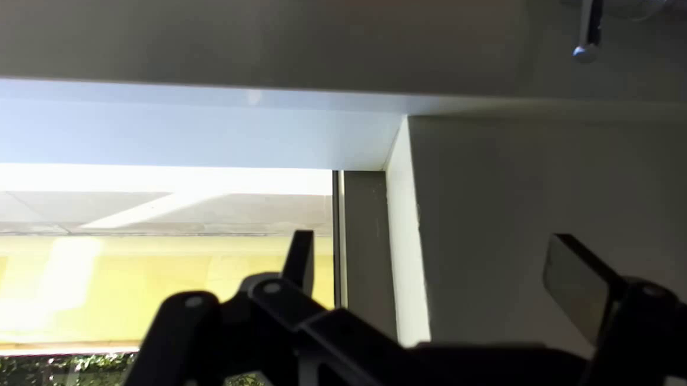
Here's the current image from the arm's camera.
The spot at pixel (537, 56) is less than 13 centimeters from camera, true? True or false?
False.

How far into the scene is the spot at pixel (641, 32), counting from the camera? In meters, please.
The depth is 0.287 meters.

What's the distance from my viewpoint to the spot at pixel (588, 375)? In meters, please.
The depth is 0.075 meters.

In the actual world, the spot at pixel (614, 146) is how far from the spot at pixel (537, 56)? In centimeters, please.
It's about 7.5 centimeters.

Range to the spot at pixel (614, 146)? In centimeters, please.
I'd estimate 27.3 centimeters.

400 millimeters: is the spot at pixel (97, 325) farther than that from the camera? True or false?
True.

